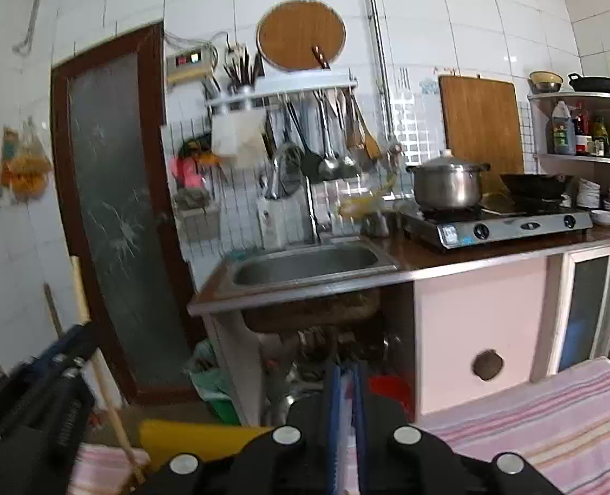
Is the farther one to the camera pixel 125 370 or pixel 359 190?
pixel 125 370

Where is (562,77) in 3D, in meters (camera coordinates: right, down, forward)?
(1.413, -1.049, 1.299)

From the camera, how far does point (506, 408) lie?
30.2 centimetres

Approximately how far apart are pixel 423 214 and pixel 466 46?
0.953 meters

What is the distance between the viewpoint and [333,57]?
4.099ft

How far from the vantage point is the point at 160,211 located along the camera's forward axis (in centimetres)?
137.2

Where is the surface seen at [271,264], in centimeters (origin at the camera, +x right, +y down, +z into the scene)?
(-11.7, 5.7, 115.5)

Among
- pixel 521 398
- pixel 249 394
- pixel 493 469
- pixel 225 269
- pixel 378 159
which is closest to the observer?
pixel 493 469

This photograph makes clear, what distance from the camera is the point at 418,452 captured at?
0.062 m

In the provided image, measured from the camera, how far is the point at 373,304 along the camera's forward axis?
38.81 inches

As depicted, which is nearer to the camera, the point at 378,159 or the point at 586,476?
the point at 586,476

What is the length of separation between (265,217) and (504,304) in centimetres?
95.2

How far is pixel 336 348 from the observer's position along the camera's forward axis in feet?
4.179

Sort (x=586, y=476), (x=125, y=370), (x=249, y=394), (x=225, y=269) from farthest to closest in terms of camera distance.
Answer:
(x=125, y=370) > (x=225, y=269) > (x=249, y=394) > (x=586, y=476)

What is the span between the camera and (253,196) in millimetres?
1363

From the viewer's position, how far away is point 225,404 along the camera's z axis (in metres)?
1.146

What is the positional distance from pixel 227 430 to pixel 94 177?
1.565 m

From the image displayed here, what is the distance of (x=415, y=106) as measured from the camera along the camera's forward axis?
1.317 m

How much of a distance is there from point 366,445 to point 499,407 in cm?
34.8

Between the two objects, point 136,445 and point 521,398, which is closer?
point 521,398

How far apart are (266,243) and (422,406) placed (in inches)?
34.34

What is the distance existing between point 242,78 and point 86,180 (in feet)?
2.814

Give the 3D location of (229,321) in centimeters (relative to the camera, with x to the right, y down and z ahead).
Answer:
(-24.2, 22.8, 101.8)
